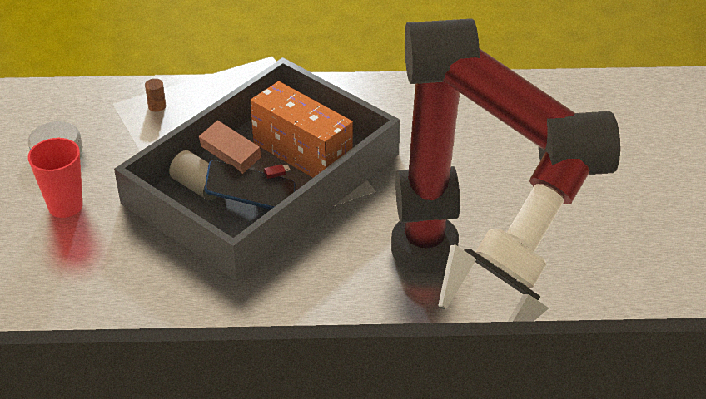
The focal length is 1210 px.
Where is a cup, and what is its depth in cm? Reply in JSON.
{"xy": [58, 175], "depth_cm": 182.8}
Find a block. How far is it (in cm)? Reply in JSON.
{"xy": [230, 146], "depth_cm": 190.2}
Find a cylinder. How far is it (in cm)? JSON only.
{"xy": [191, 173], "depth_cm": 190.3}
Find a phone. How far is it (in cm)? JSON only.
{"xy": [246, 185], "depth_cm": 188.6}
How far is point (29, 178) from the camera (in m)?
1.968
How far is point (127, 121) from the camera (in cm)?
207.3
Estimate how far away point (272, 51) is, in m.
3.329
